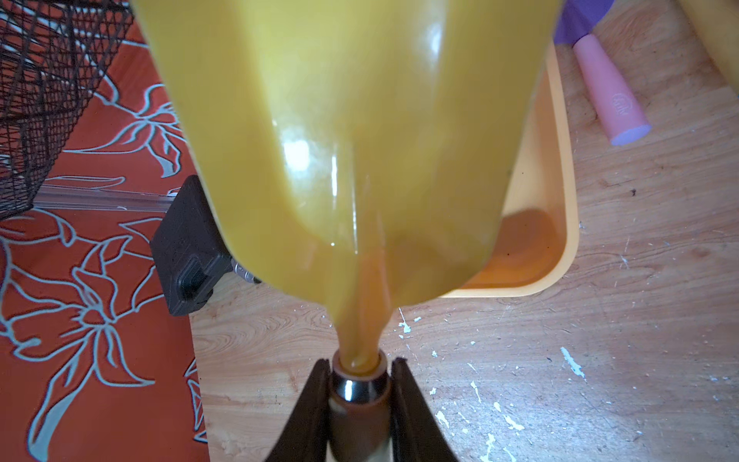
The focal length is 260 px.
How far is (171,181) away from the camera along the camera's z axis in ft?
2.062

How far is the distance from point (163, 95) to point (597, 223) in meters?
0.582

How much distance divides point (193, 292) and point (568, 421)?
2.062ft

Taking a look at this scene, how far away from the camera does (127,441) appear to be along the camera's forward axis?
20.61 inches

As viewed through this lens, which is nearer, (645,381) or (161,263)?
(645,381)

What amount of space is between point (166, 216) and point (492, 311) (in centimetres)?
63.9

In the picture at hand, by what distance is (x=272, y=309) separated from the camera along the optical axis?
1.585 ft

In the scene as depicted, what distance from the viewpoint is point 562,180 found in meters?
0.208

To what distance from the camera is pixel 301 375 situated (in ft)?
1.457

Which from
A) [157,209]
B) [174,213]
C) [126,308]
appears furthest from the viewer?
[157,209]

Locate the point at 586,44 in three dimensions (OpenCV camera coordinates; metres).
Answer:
(0.209, -0.156, 0.240)

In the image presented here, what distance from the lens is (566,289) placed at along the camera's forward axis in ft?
0.856

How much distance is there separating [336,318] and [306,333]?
398mm

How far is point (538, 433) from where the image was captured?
0.271 meters

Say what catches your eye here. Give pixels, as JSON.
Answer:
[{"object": "shovel", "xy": [352, 119]}]

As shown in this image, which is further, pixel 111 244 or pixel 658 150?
pixel 111 244

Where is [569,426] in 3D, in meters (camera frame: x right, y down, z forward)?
(0.208, 0.187, 0.259)

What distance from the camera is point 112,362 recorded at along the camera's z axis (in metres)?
0.541
